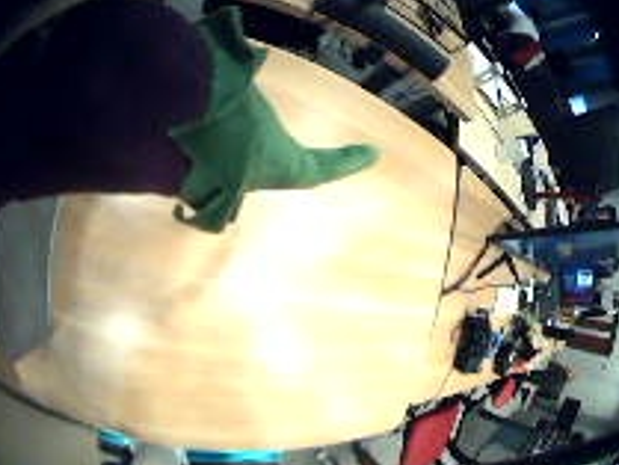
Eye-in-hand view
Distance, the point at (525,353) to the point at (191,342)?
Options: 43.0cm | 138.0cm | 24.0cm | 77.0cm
138.0cm
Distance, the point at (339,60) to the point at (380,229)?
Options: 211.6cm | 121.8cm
121.8cm
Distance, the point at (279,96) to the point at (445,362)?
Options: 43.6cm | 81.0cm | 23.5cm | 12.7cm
81.0cm
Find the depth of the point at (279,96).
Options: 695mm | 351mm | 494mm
351mm
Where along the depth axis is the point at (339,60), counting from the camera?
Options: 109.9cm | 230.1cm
109.9cm
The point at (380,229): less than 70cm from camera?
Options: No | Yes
Yes
